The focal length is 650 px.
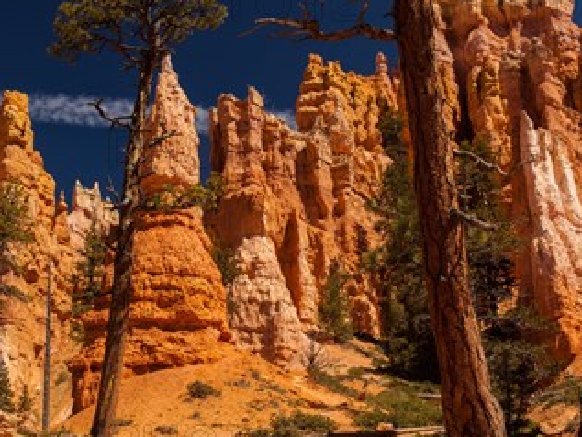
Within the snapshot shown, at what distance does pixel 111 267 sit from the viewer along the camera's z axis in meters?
27.9

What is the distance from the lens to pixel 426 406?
2862 centimetres

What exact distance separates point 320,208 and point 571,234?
82.3 ft

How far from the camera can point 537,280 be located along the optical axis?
40319mm

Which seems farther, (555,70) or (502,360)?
(555,70)

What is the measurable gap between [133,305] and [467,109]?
5843cm

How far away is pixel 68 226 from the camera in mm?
74828

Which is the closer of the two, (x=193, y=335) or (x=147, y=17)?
(x=147, y=17)

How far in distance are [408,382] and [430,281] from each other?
29.3 metres

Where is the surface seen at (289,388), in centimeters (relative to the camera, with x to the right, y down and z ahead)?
(-7, 663, 2579)

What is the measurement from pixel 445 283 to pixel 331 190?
55.4 m

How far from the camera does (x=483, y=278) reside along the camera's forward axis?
29819 mm

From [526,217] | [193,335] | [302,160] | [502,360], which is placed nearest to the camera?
[502,360]

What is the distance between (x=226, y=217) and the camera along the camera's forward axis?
52.2 metres

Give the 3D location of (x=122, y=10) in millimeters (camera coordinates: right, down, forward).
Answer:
(-4676, -5771, 17926)

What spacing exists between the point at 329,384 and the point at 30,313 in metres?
26.0

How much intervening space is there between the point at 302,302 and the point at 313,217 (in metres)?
11.4

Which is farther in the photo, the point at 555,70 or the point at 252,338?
the point at 555,70

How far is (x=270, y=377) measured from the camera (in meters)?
26.4

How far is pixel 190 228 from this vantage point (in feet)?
94.2

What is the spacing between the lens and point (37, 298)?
172ft

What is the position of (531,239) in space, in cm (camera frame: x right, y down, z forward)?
(1540, 134, 4203)

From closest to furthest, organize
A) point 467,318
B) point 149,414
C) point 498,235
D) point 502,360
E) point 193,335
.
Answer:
point 467,318 → point 502,360 → point 149,414 → point 193,335 → point 498,235
